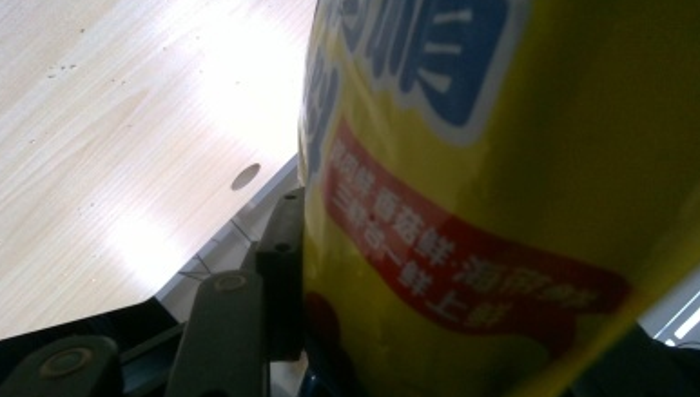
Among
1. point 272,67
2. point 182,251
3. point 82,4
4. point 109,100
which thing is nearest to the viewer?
point 82,4

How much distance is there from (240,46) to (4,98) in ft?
0.507

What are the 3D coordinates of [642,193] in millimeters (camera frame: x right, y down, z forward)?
(34, -1, 46)

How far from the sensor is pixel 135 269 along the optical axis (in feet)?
1.718

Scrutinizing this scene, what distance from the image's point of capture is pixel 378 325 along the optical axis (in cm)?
6.4

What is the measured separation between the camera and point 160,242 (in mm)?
514

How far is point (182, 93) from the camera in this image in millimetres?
299

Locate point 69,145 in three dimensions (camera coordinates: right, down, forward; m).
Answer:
(-0.190, -0.036, 0.261)

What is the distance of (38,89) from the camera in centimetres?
21.0

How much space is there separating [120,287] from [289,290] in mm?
558

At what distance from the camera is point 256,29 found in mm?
299

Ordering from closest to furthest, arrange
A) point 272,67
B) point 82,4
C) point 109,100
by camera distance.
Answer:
point 82,4 < point 109,100 < point 272,67

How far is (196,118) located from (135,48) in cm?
11.0

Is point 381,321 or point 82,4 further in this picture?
point 82,4

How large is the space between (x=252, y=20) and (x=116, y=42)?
101 millimetres

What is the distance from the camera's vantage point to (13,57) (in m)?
0.186

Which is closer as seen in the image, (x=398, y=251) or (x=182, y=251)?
(x=398, y=251)

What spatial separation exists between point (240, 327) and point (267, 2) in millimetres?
274

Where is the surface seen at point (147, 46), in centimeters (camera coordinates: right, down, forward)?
(-12.5, -9.4, 23.8)

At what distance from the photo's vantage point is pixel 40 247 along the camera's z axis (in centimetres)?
33.4

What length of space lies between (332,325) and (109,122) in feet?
0.872

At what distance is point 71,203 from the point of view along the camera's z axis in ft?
1.029

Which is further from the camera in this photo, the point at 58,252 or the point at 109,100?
the point at 58,252
